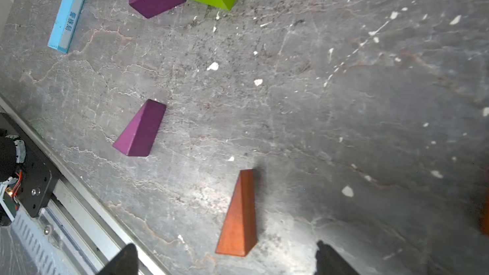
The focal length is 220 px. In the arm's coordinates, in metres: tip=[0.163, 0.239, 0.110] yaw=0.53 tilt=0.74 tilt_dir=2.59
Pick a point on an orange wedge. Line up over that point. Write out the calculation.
Orange wedge: pixel (239, 213)
Spot straight below the gripper: (279, 212)
Gap right in the image: about -0.023 m
Gap up in the image: about 0.002 m
Image right, in the arm's axes = (cos(yaw), sin(yaw)) = (cos(0.53), sin(0.53)) = (0.863, 0.506)
Image up, in the arm's axes = (-sin(yaw), cos(yaw)) = (-0.506, 0.863)
Move = gap right * image right + gap up * image up = -0.023 * (0.863, 0.506) + 0.002 * (-0.506, 0.863) = (-0.021, -0.010) m
Target = tip + move = (0.163, 0.239) + (-0.021, -0.010) = (0.142, 0.229) m
Length of the move = sqrt((-0.021)^2 + (-0.010)^2) = 0.023 m
Lined up before moving (within 0.02 m)? 0.023 >= 0.02, so no
